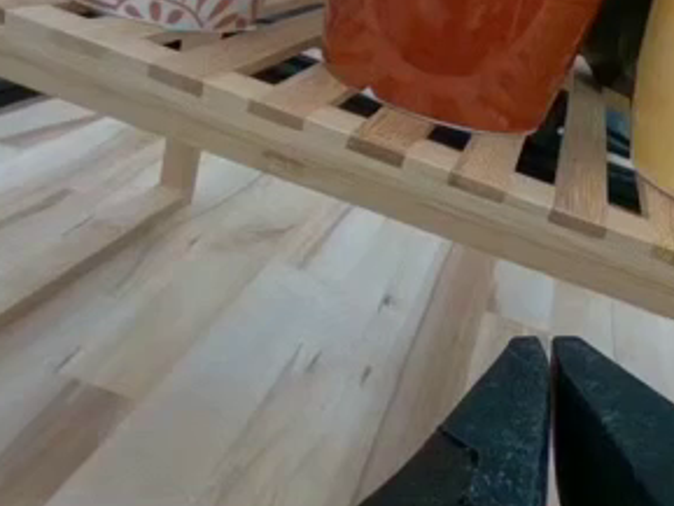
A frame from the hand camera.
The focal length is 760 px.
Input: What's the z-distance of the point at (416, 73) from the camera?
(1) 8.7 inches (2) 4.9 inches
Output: 1
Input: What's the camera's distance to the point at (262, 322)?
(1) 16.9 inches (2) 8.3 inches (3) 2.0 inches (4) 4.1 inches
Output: 1
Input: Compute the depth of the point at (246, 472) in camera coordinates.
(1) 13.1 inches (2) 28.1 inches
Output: 1
